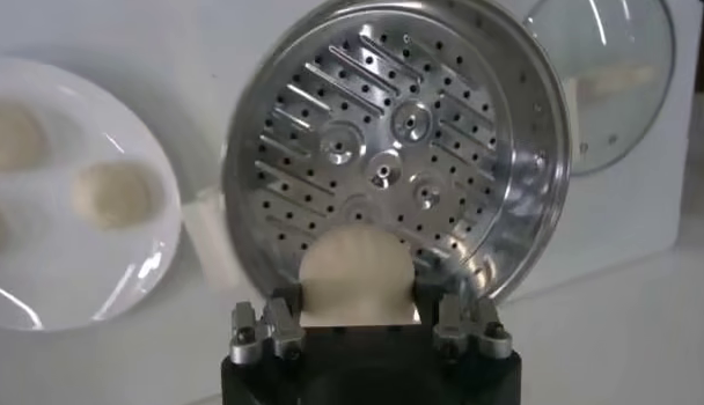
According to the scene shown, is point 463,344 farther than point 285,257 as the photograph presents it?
No

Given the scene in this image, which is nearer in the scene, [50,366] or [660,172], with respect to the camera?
[50,366]

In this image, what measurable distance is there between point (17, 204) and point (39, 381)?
0.250 meters

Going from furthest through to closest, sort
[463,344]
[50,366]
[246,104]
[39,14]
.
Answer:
[50,366] → [39,14] → [246,104] → [463,344]

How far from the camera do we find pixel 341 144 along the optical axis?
359mm

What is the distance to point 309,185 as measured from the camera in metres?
0.362

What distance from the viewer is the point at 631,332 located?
1.807 ft

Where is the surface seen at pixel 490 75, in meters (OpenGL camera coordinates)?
(0.131, 0.120, -0.363)

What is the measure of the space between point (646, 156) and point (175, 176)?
0.704m

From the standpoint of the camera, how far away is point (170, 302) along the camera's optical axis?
1.692ft

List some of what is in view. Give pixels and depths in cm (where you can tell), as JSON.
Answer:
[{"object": "perforated tray", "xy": [400, 164], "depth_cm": 37.6}, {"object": "baozi", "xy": [358, 277]}]

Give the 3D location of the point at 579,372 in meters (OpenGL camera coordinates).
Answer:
(0.304, -0.226, -0.502)

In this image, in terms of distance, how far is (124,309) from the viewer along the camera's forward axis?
0.481 m

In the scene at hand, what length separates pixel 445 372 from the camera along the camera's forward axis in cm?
13.9

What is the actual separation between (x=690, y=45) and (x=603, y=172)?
21.5 centimetres

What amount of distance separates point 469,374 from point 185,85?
0.441 meters

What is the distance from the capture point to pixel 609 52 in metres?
0.557

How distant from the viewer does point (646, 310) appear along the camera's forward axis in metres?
0.586
